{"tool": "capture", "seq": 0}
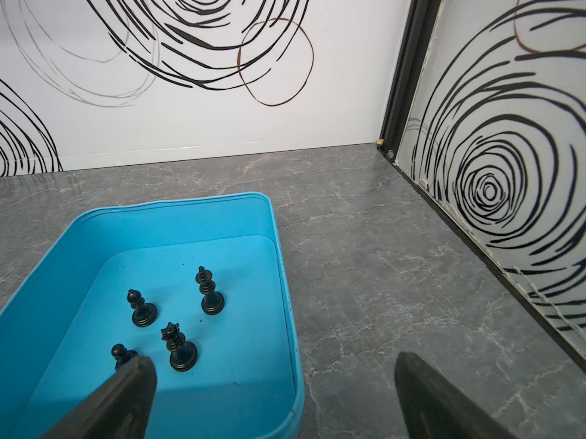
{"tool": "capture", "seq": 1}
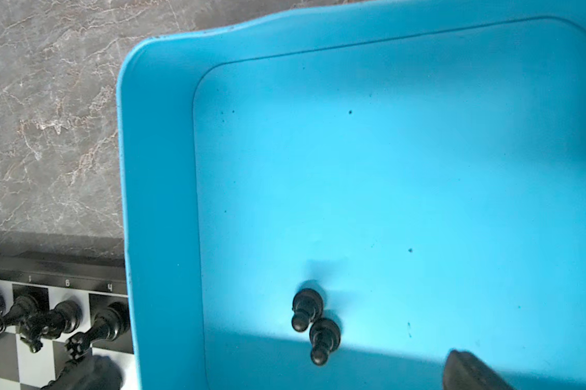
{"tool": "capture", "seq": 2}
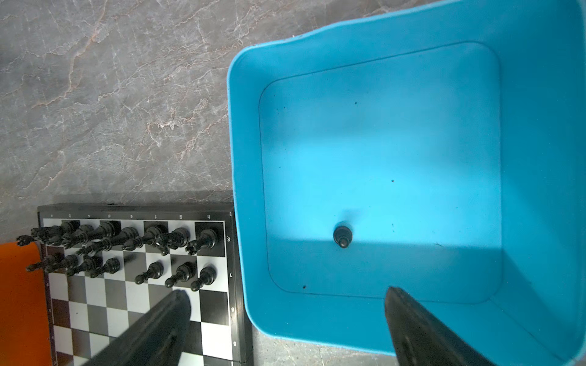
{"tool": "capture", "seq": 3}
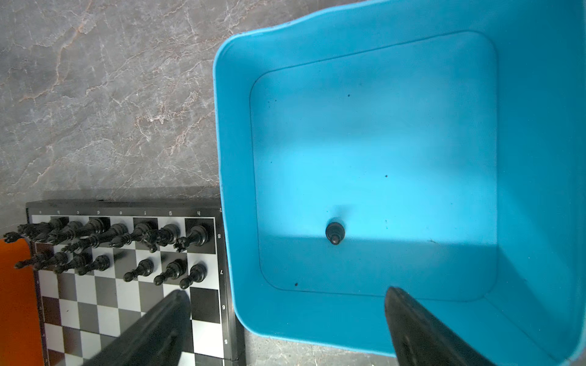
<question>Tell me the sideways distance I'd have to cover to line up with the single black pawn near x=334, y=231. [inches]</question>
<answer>1.6 inches to the right.</answer>
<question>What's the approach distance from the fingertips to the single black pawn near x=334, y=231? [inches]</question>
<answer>2.6 inches.</answer>
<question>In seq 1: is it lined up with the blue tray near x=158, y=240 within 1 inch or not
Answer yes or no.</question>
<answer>No.</answer>
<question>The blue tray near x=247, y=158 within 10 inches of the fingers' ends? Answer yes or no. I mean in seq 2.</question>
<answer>Yes.</answer>
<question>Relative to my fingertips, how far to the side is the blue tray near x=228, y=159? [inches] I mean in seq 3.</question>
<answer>1.5 inches to the left.</answer>
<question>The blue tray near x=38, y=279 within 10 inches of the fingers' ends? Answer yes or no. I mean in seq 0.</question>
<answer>Yes.</answer>
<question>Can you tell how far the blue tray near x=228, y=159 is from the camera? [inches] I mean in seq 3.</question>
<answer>5.7 inches.</answer>
